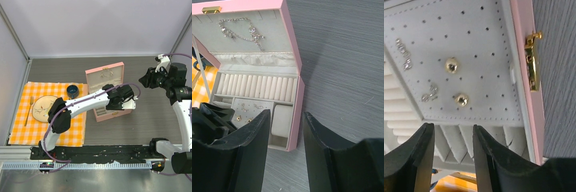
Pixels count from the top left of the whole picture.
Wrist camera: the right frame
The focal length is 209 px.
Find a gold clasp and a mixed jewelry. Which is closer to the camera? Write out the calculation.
Gold clasp: pixel (533, 60), depth ≈ 12.5 cm
Mixed jewelry: pixel (429, 95), depth ≈ 17.7 cm
Compare the depths: 12.5 < 17.7
Closer to the camera: gold clasp
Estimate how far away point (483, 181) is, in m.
0.09
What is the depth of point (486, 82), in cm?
14.6
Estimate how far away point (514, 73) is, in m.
0.12
